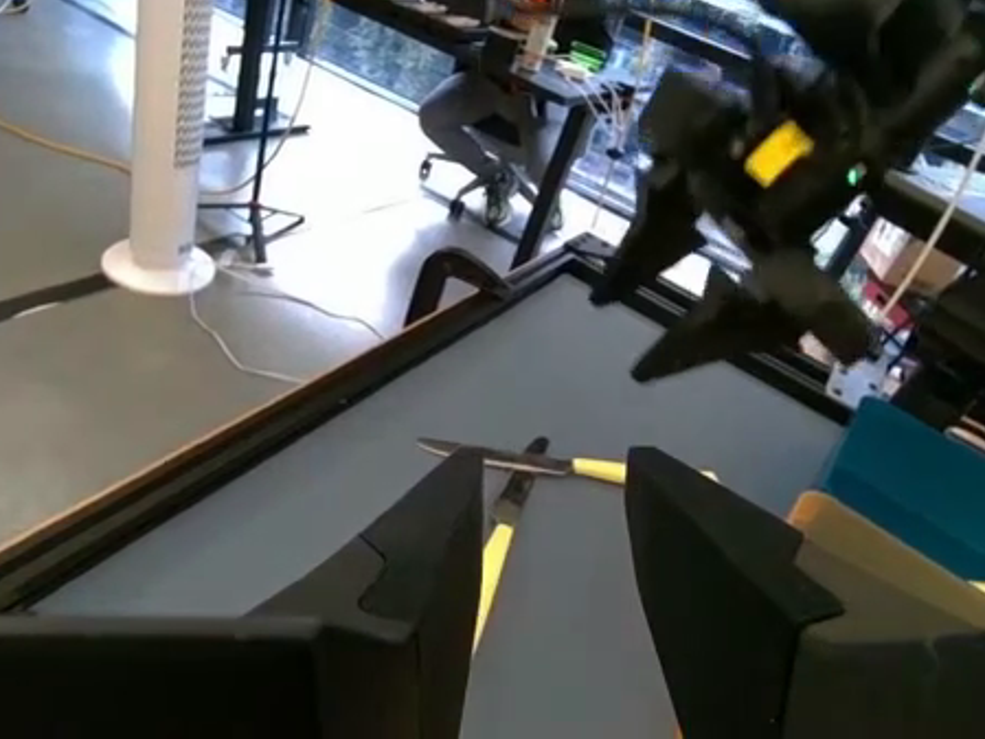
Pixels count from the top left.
Prompt: The gripper tips — how far from the yellow-handled knife at (531, 463), in m?
Response: 0.374m.

